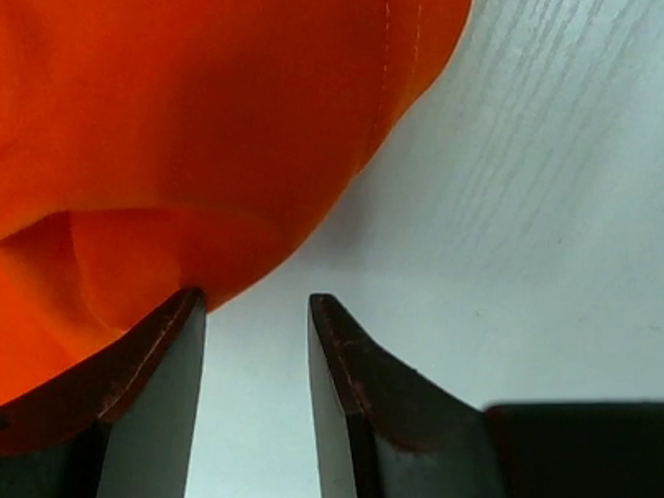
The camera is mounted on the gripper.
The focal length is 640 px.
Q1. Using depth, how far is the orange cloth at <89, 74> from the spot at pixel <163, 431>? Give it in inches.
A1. About 2.8 inches apart.

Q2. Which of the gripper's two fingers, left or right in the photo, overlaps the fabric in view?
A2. The left finger

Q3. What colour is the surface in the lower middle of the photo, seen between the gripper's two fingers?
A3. Pale grey-white

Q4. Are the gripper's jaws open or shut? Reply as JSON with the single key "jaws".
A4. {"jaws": "open"}

